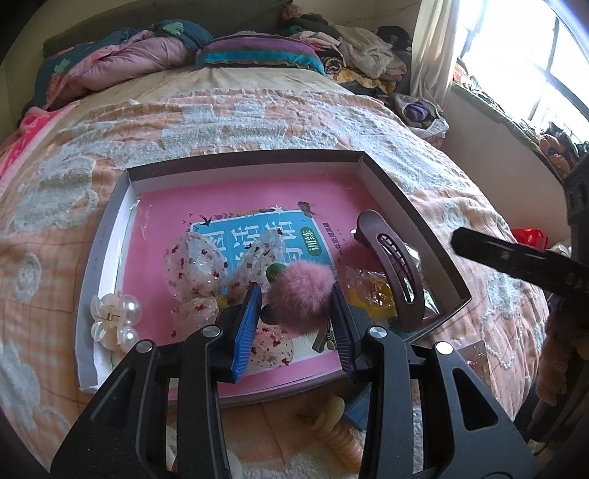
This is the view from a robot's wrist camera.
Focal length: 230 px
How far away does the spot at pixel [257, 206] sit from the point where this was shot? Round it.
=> 23 centimeters
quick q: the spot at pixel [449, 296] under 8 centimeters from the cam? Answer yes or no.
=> No
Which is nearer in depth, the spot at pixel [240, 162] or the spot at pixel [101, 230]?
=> The spot at pixel [101, 230]
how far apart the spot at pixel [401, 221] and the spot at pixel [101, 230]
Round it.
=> 30 centimeters
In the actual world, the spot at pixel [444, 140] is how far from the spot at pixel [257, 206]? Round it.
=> 177 centimeters
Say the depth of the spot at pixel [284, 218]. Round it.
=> 22 centimeters
